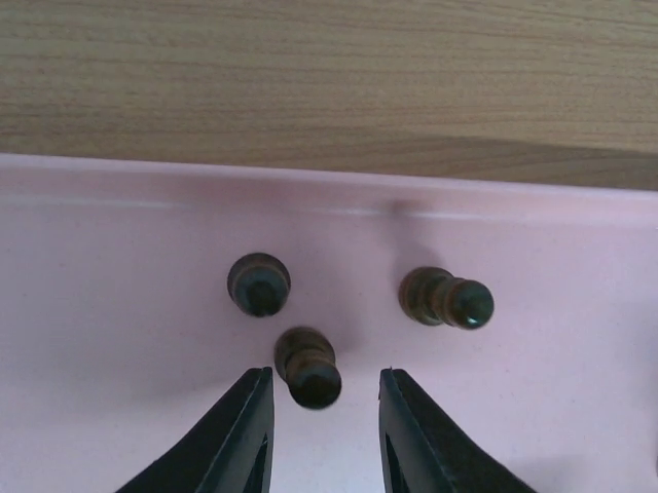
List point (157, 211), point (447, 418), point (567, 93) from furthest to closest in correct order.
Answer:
point (567, 93), point (157, 211), point (447, 418)

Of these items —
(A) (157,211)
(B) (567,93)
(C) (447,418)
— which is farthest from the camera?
(B) (567,93)

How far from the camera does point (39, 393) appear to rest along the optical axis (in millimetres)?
95

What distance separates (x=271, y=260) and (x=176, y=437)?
0.167 feet

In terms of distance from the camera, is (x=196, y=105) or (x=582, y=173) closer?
(x=196, y=105)

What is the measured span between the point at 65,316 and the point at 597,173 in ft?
0.518

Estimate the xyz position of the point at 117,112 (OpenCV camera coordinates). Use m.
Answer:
(-0.053, -0.035, 0.102)

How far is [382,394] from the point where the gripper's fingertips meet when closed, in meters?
0.015

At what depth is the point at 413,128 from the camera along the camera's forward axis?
0.380ft

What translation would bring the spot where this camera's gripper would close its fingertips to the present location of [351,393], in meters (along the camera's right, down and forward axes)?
(0.006, 0.005, 0.014)

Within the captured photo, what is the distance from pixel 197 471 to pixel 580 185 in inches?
5.16

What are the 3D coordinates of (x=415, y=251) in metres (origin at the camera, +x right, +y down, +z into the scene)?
(0.025, 0.001, 0.112)

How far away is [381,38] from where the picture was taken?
114mm

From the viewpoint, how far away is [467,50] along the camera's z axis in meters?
0.119

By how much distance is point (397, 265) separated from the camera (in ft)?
0.365

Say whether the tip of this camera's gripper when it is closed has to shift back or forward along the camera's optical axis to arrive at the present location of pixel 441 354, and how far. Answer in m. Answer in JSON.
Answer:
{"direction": "forward", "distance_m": 0.018}

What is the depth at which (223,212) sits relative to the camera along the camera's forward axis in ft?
0.337

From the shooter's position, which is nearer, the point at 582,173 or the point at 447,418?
the point at 447,418

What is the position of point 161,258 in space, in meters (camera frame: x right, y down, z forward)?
(-0.041, 0.002, 0.100)

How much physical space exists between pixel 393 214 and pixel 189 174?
0.175 feet

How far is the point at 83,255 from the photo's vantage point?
97 mm

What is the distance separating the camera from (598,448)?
0.123 m

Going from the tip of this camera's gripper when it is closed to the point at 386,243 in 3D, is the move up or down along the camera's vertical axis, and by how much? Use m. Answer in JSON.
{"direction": "up", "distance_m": 0.036}

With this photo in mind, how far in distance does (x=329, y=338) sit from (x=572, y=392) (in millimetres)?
78

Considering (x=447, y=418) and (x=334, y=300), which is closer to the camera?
(x=447, y=418)

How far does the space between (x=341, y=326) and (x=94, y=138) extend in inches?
3.15

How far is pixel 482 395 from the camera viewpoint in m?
0.116
